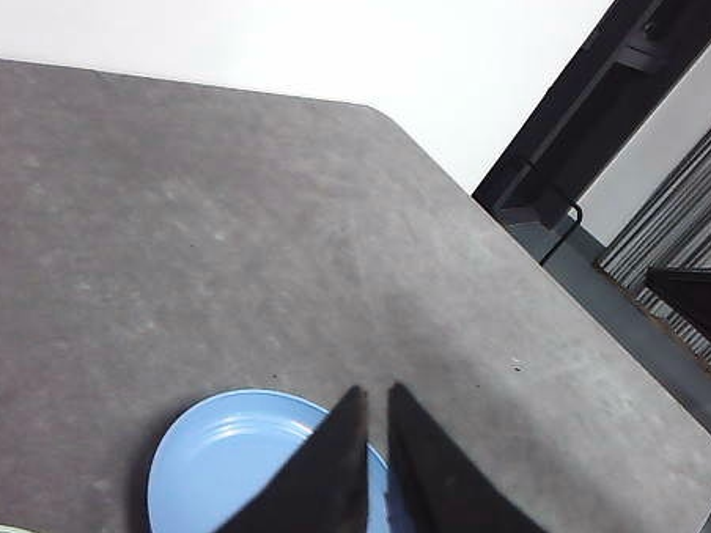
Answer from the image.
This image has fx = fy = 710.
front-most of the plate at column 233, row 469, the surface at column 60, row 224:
the plate at column 233, row 469
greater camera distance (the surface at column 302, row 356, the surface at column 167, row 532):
the surface at column 302, row 356
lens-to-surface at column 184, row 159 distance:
78.7 centimetres
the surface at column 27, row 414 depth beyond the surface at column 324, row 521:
38.3 centimetres
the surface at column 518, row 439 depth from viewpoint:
72.8 centimetres
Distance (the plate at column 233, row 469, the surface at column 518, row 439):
33.2 centimetres
